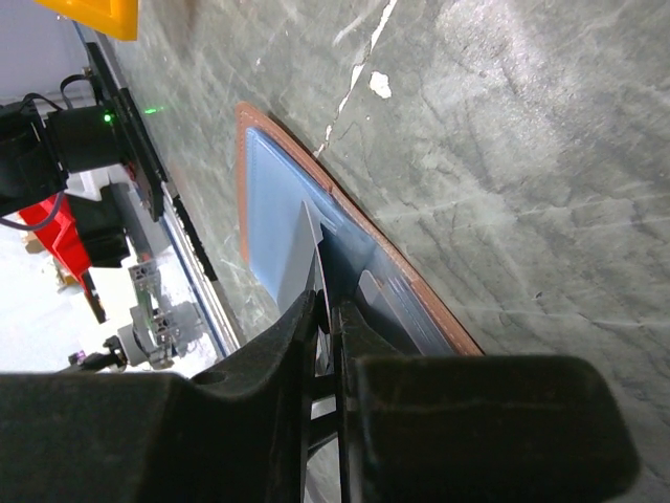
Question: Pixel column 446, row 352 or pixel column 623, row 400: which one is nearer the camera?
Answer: Pixel column 623, row 400

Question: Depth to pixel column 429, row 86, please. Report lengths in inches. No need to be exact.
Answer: About 4 inches

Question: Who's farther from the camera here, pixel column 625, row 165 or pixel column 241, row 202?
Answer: Pixel column 241, row 202

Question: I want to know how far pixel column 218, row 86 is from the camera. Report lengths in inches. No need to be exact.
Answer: About 8 inches

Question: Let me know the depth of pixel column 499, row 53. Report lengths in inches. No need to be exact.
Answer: About 3 inches

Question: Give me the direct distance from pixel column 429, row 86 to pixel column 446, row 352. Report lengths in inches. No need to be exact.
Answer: About 3 inches

